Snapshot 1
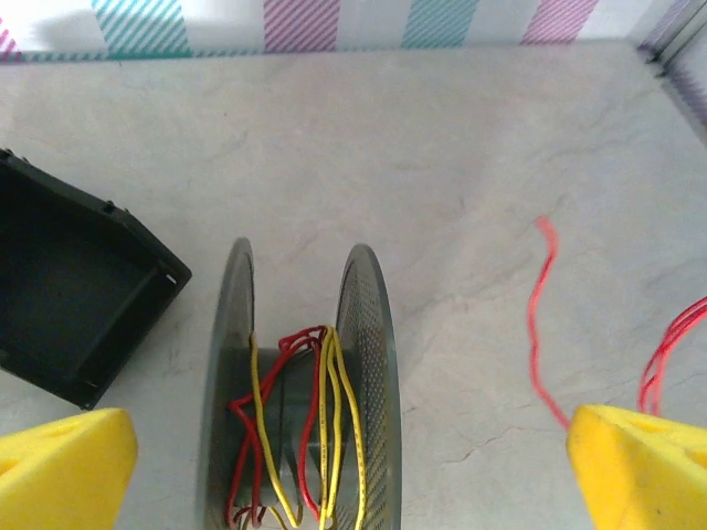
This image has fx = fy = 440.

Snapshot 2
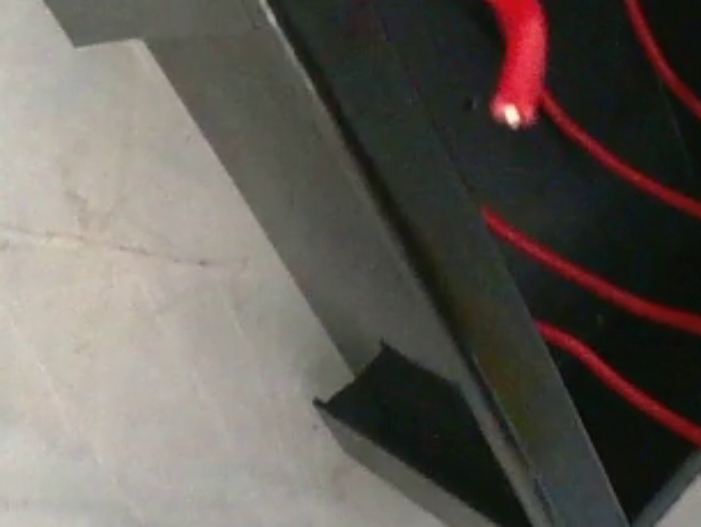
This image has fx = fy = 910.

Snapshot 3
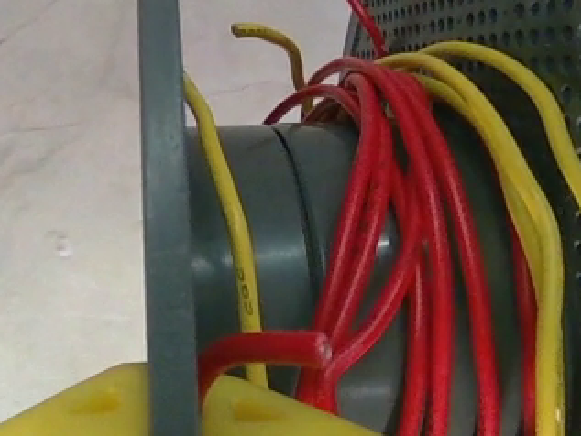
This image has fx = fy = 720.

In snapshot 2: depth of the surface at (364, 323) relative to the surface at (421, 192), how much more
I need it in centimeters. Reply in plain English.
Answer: The gap is 5.7cm.
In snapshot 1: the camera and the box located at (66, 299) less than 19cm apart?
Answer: No
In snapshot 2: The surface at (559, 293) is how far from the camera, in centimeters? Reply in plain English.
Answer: Looks like 20.0cm.
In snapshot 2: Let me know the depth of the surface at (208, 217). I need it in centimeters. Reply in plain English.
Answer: 16.1cm from the camera.
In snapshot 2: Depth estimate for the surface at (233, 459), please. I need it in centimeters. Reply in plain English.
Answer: Roughly 17.2cm.
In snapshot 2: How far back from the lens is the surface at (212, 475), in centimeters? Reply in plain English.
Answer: 17.1cm.
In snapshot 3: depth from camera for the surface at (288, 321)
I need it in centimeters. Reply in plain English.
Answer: The surface at (288, 321) sits about 12.1cm away.
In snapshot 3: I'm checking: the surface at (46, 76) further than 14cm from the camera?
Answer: Yes
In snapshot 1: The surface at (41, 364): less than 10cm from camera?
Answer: No
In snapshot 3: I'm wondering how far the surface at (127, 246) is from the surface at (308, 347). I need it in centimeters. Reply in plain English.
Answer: roughly 23.5cm
